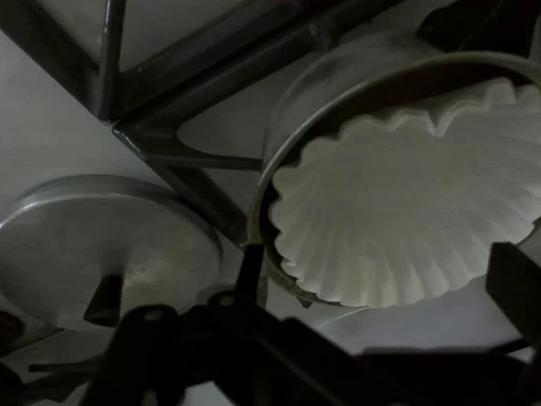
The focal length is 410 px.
quick q: the white bowl at (x=413, y=208) under 10 centimeters from the cam?
no

How far is the surface at (x=79, y=345) from where the picture was taken? [centimetres] Digits only.
42.7

What is the distance between the white bowl at (x=413, y=208) and the surface at (x=181, y=117), measured point to point? [centimetres] Digits only.
14.0

Distance of the surface at (x=181, y=117) from camera < 40 centimeters?
yes

Give the depth of the surface at (x=230, y=45) relative to the camera. [centimetres] Digits only.
21.5

